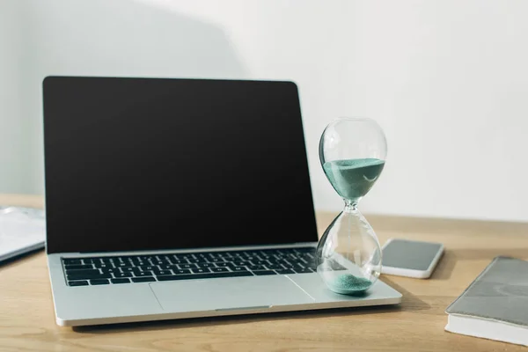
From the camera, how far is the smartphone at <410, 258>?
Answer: 0.995 m
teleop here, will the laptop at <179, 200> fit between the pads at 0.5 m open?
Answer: yep
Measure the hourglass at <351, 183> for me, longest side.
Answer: 0.153 m
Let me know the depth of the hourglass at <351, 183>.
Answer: 0.827 m
